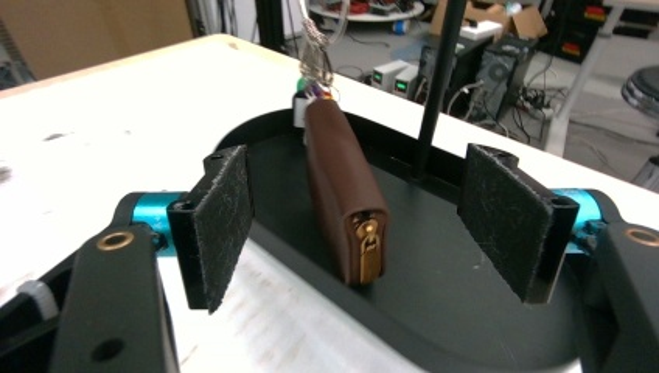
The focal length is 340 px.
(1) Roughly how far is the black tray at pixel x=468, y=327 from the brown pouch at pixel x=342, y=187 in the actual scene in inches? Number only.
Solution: 4.6
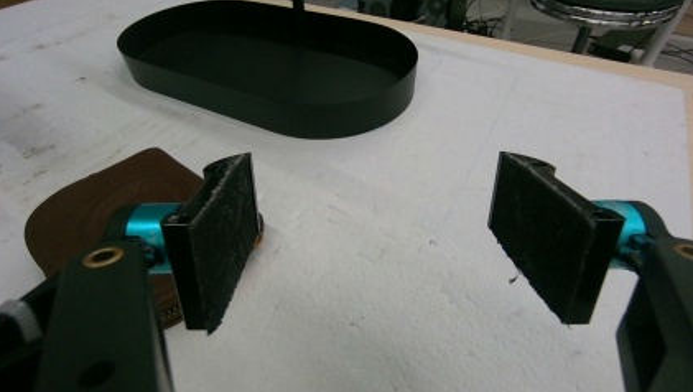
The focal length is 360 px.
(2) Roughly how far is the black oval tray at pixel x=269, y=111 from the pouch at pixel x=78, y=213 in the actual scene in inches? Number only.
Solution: 5.2
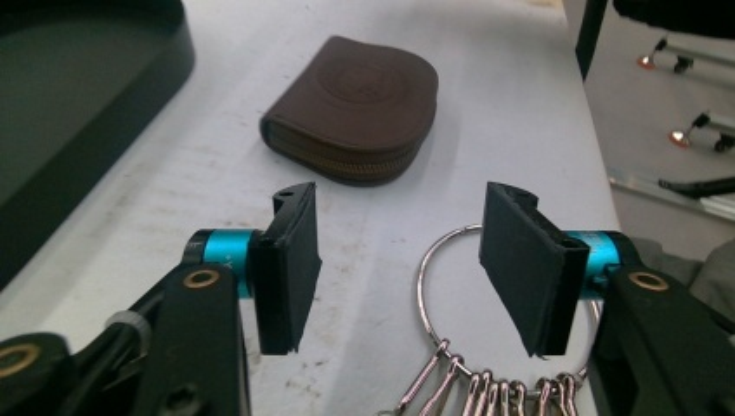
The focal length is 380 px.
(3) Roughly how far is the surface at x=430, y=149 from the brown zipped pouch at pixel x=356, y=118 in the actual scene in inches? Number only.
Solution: 2.3
